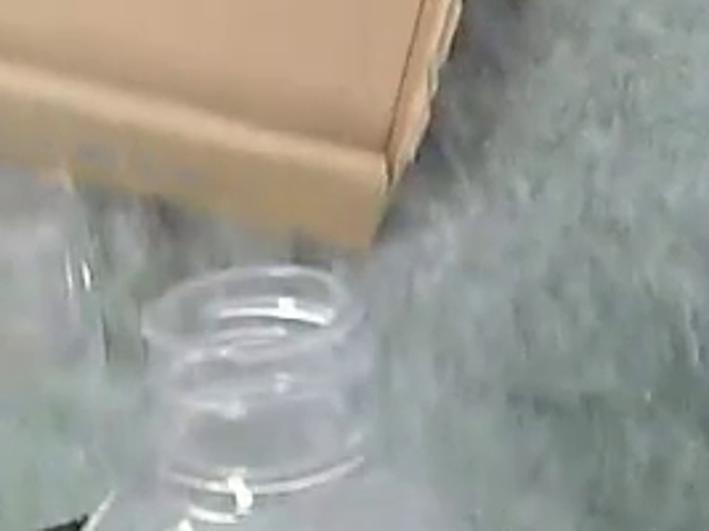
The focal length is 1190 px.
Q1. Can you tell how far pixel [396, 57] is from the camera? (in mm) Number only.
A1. 283

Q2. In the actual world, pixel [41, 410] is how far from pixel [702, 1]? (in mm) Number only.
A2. 178

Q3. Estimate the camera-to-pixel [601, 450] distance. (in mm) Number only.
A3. 262

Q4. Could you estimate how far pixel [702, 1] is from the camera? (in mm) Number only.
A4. 288

